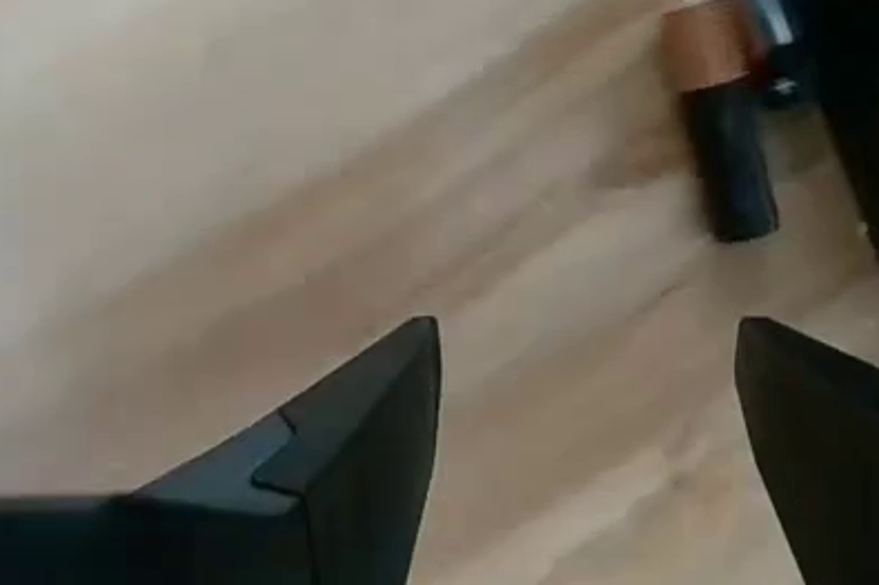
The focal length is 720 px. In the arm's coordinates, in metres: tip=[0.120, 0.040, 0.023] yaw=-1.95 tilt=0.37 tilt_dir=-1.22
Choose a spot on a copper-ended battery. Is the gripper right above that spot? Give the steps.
Copper-ended battery: pixel (719, 123)
Spot straight below the gripper: (533, 292)
Offset right in the picture ≈ 0.037 m
Offset up in the picture ≈ 0.034 m
Picture right, in the arm's axes = (cos(yaw), sin(yaw)) = (cos(-1.95), sin(-1.95)) = (-0.370, -0.929)
Picture up, in the arm's axes = (-sin(yaw), cos(yaw)) = (0.929, -0.370)
Move = offset right × picture right + offset up × picture up = 0.037 × (-0.370, -0.929) + 0.034 × (0.929, -0.370) = (0.018, -0.047) m
New position = tip + move = (0.120, 0.040) + (0.018, -0.047) = (0.138, -0.007) m
Distance to move = √(0.018² + (-0.047)²) = 0.050 m
Lined up (within 0.02 m)? 0.050 ≥ 0.02, so no
